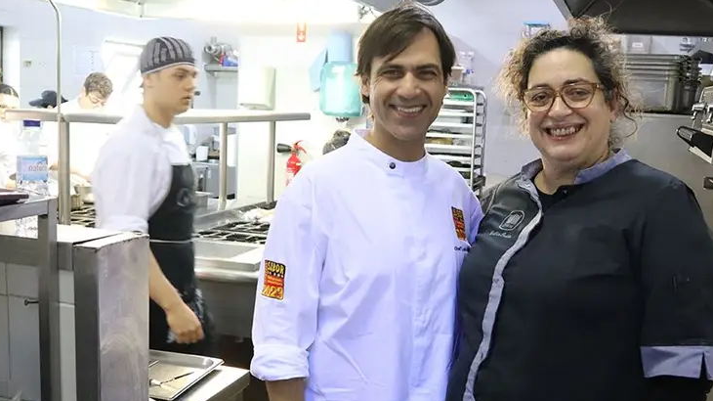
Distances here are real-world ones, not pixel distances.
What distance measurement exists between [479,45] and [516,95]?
5210 mm

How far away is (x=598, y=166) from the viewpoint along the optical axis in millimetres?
1313

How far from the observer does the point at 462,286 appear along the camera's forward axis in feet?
4.53

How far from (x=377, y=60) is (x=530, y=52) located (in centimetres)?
26

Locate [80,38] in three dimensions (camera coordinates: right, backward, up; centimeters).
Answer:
(-245, -723, 143)

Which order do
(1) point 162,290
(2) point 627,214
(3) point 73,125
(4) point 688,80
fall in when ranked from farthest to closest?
(3) point 73,125, (4) point 688,80, (1) point 162,290, (2) point 627,214

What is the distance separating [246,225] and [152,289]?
144cm

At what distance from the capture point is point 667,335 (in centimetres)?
118

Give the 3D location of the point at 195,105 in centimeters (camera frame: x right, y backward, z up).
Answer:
(-163, -826, 96)

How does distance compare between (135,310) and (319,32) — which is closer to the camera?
(135,310)

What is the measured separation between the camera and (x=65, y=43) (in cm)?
711

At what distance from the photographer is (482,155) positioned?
19.6ft

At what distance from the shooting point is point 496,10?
6.44 m

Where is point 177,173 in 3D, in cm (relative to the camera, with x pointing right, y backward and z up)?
(-55, -248, 8)

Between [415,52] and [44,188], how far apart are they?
1456 mm

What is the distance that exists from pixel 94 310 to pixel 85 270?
67mm

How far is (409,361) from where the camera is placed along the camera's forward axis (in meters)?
1.37

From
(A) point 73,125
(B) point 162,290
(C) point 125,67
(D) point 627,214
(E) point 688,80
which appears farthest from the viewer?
(C) point 125,67

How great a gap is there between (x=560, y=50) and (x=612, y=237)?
32 cm

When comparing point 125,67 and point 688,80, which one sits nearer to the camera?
point 688,80

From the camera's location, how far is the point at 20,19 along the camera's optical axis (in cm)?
628

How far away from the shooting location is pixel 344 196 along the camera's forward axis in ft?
4.50

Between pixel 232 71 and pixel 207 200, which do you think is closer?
pixel 207 200
